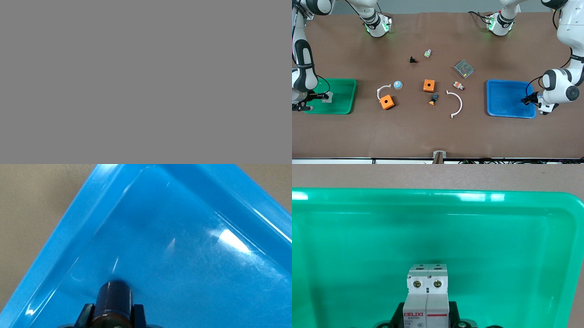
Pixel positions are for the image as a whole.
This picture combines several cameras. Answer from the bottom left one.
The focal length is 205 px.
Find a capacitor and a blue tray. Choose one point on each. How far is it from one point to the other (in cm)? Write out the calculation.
Capacitor: at (112, 315), depth ~ 12.7 cm
Blue tray: at (87, 228), depth ~ 14.6 cm
Offset in the image plane ~ 5.9 cm
Depth offset = 14.6 - 12.7 = 1.9 cm
Distance = sqrt(offset in the image plane**2 + depth offset**2) = sqrt(5.9**2 + 1.9**2) = 6.2 cm
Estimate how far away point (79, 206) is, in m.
0.14
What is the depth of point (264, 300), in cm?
17.8
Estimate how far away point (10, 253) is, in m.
0.17
